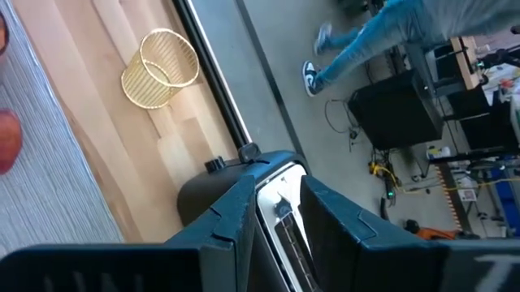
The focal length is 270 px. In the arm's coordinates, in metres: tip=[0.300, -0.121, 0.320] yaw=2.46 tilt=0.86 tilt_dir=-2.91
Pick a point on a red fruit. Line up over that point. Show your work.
Red fruit: pixel (15, 139)
Where the gripper would land: (128, 210)
Gap right in the picture ≈ -0.128 m
Gap up in the picture ≈ 0.067 m
Picture right, in the arm's axes = (cos(yaw), sin(yaw)) = (cos(2.46), sin(2.46)) = (-0.777, 0.630)
Picture up, in the arm's axes = (-sin(yaw), cos(yaw)) = (-0.630, -0.777)
Move = gap right × picture right + gap up × picture up = -0.128 × (-0.777, 0.630) + 0.067 × (-0.630, -0.777) = (0.057, -0.133) m
New position = tip + move = (0.300, -0.121) + (0.057, -0.133) = (0.357, -0.254) m
Length of the move = √(0.057² + (-0.133)²) = 0.145 m
Lined up before the move (within 0.02 m)? 0.145 ≥ 0.02, so no
